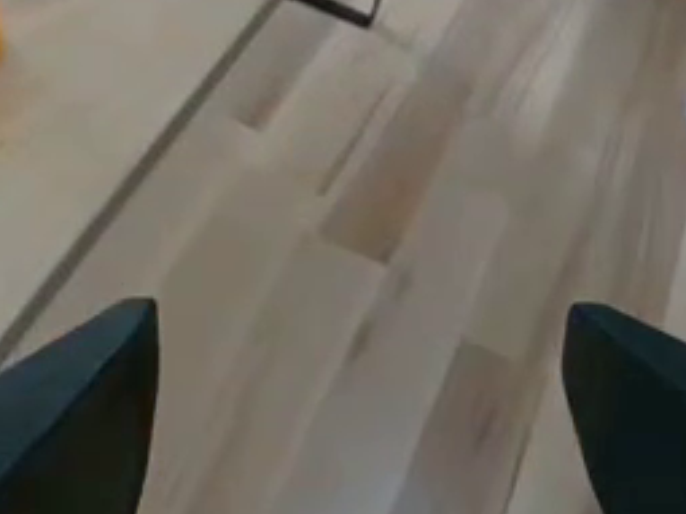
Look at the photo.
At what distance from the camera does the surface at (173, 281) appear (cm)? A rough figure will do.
Somewhere near 40 cm.
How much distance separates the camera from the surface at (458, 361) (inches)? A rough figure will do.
Depth: 16 in.
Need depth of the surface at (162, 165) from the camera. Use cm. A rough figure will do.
Looks like 43 cm.
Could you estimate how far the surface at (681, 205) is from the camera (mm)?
Approximately 477 mm.
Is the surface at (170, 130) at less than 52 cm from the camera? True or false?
true
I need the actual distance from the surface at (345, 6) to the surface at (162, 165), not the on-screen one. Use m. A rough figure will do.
They're about 0.17 m apart.
